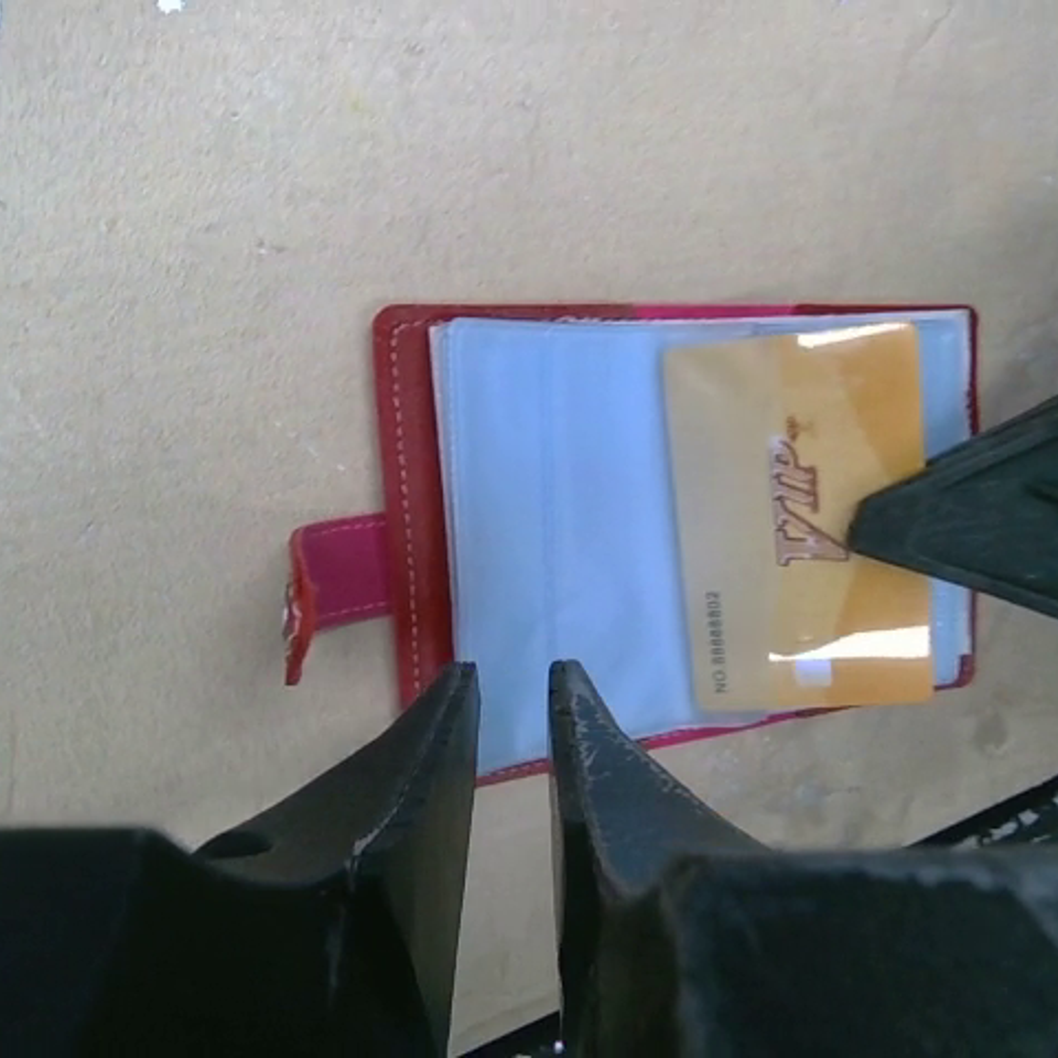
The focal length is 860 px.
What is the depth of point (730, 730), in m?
0.22
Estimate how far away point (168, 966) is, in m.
0.03
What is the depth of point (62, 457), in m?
0.16
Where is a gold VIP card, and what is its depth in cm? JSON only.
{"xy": [792, 424], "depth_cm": 18.9}
